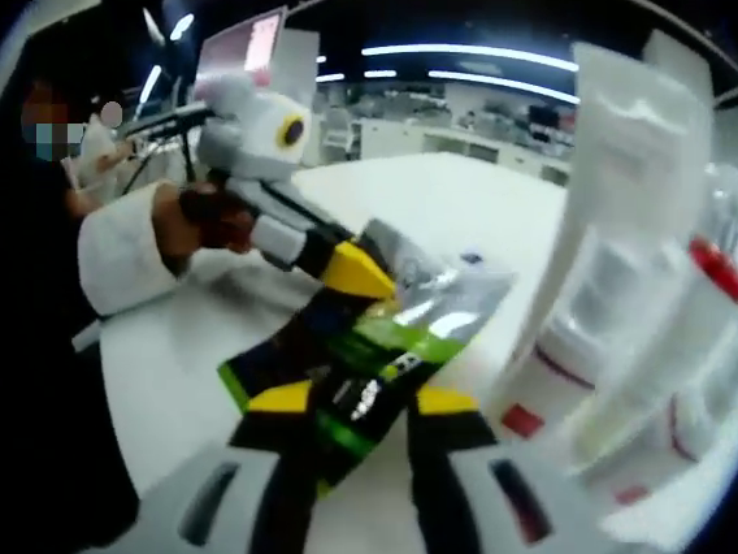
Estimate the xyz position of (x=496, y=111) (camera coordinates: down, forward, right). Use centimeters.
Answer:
(-288.6, 375.3, 226.6)

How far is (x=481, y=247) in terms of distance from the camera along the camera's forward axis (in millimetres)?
308

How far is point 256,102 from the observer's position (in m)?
0.144

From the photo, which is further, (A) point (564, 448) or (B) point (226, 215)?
(B) point (226, 215)

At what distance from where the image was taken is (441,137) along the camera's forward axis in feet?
8.392

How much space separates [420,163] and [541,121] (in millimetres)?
4579

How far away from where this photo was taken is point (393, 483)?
102 millimetres

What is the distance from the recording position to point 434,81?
3807mm

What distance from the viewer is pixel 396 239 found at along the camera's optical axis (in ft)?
0.604

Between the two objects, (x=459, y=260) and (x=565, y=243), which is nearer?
(x=565, y=243)

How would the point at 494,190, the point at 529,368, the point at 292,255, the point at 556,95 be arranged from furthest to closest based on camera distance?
the point at 556,95 > the point at 494,190 > the point at 292,255 > the point at 529,368

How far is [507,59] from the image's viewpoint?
3.071 m

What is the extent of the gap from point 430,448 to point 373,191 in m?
0.440

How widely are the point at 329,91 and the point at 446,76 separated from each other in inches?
85.73

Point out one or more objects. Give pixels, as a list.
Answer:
- sachet (399, 330)
- red cap (711, 265)

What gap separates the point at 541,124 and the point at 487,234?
4.942m

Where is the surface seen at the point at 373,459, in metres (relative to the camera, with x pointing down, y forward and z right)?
(0.090, 0.112, 0.003)

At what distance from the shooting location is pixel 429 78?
380.7 cm
